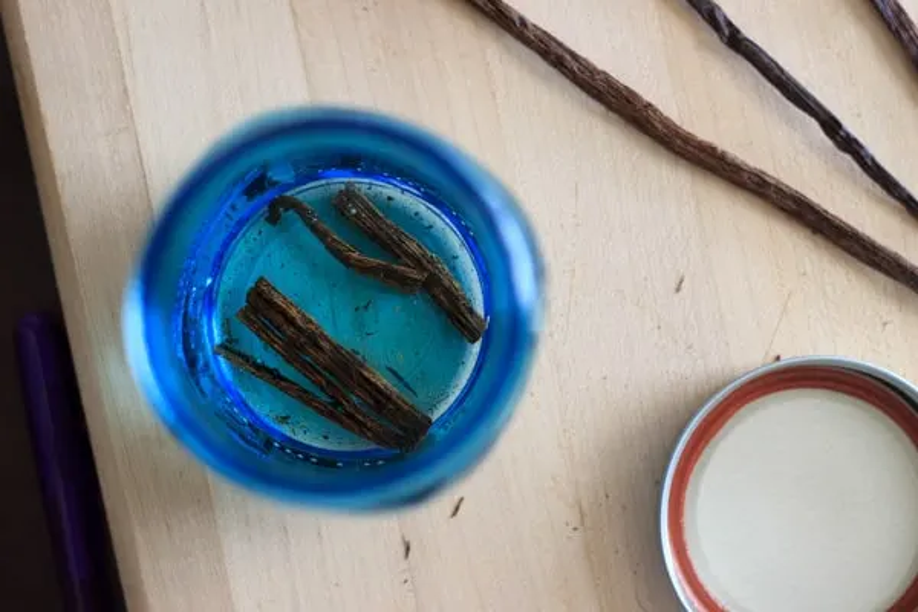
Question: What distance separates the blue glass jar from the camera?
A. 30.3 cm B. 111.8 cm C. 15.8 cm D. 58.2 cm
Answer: A

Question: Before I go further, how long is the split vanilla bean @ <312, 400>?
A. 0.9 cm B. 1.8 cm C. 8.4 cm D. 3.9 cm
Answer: D

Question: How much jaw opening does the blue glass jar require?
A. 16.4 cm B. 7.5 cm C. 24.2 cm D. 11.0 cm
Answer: B

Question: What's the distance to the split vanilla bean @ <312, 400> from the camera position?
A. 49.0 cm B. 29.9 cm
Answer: B

